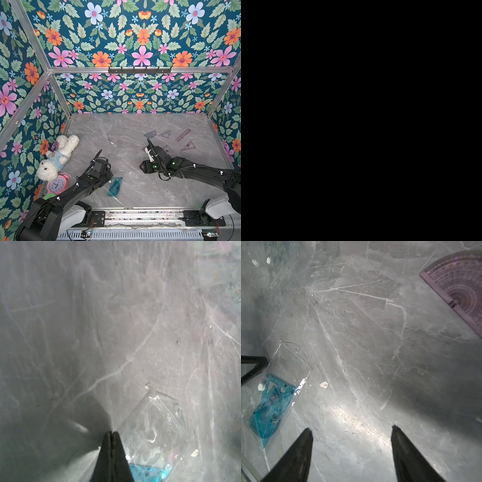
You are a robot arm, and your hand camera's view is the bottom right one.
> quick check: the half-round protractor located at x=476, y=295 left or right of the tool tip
right
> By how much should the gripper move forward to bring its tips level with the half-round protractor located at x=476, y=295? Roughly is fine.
That'd be 9 cm.
